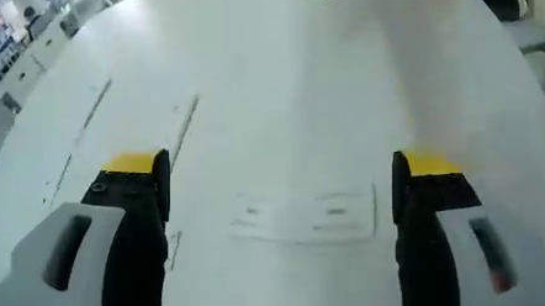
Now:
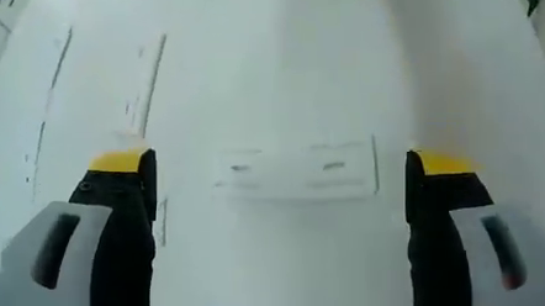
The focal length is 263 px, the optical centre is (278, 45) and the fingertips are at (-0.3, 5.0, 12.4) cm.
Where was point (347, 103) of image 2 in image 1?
[353, 157]
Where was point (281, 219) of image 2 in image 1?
[288, 258]
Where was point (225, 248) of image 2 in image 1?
[230, 279]
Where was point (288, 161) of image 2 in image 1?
[297, 207]
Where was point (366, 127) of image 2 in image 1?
[369, 176]
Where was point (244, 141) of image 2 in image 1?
[259, 189]
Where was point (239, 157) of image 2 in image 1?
[254, 202]
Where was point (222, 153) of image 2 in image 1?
[239, 198]
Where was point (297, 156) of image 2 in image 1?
[306, 202]
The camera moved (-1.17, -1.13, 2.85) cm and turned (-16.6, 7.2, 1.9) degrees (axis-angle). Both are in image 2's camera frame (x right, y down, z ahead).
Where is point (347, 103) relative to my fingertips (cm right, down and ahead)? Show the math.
In image 1: (353, 157)
Lens distortion: too large to triangulate
Depth by eye: about 16.6 cm
Right of the camera: about 4.5 cm
Down from the camera: about 3.8 cm
Offset = (right, down, depth) - fingertips = (4.5, 3.8, 16.6) - (-0.3, 5.0, 12.4) = (4.8, -1.2, 4.2) cm
Between the fingers? no
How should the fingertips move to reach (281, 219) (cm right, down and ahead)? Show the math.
In image 1: (288, 258)
Lens distortion: too large to triangulate
Depth by eye: about 13.6 cm
Right of the camera: about 0.2 cm
Down from the camera: about 10.7 cm
Offset = (right, down, depth) - fingertips = (0.2, 10.7, 13.6) - (-0.3, 5.0, 12.4) = (0.5, 5.7, 1.2) cm
Between the fingers? no
